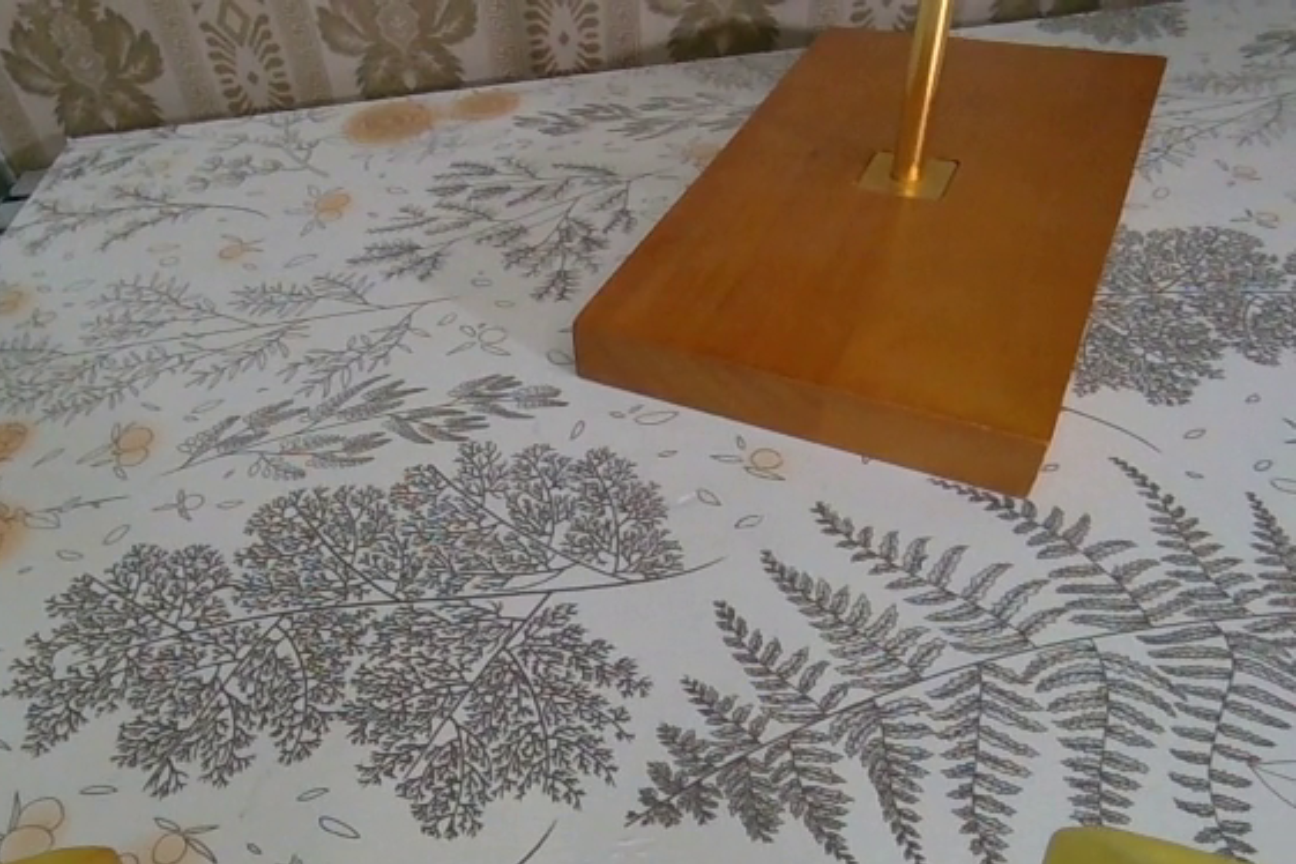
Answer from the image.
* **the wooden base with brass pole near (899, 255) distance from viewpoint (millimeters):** 249
